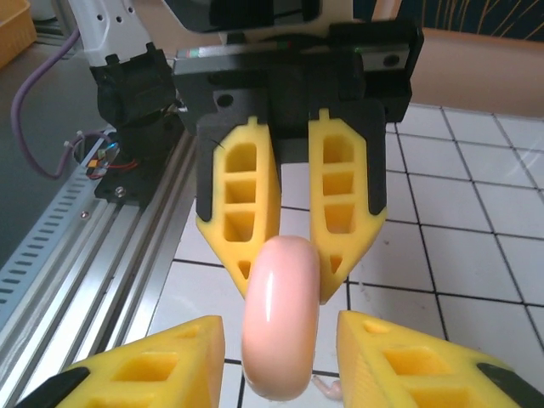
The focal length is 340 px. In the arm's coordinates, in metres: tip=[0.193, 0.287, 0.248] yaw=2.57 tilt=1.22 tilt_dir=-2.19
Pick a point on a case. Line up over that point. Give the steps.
Case: at (280, 324)
Going straight down, the gripper lands at: (279, 331)
Error right in the image ~ -0.001 m
Error up in the image ~ -0.002 m
Image right, in the arm's axes = (cos(yaw), sin(yaw)) = (cos(2.57), sin(2.57)) = (-0.841, 0.541)
Image up, in the arm's axes = (-sin(yaw), cos(yaw)) = (-0.541, -0.841)
Move = error right * image right + error up * image up = -0.001 * (-0.841, 0.541) + (-0.002) * (-0.541, -0.841) = (0.002, 0.001) m
Goal = tip + move = (0.193, 0.287) + (0.002, 0.001) = (0.195, 0.288) m
Distance to move = sqrt(0.002**2 + 0.001**2) = 0.002 m
Lined up to begin with (within 0.02 m)? 0.002 < 0.02, so yes
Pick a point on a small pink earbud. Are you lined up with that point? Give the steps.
Small pink earbud: at (327, 389)
Going straight down, the gripper lands at: (279, 331)
Error right in the image ~ 0.074 m
Error up in the image ~ 0.048 m (as if seen from straight overhead; perspective puts the point's pixel below the landing spot)
Image right, in the arm's axes = (cos(yaw), sin(yaw)) = (cos(2.57), sin(2.57)) = (-0.841, 0.541)
Image up, in the arm's axes = (-sin(yaw), cos(yaw)) = (-0.541, -0.841)
Move = error right * image right + error up * image up = 0.074 * (-0.841, 0.541) + 0.048 * (-0.541, -0.841) = (-0.088, 0.000) m
Goal = tip + move = (0.193, 0.287) + (-0.088, 0.000) = (0.105, 0.287) m
Distance to move = sqrt((-0.088)**2 + 0.000**2) = 0.088 m
Lined up (within 0.02 m)? 0.088 >= 0.02, so no
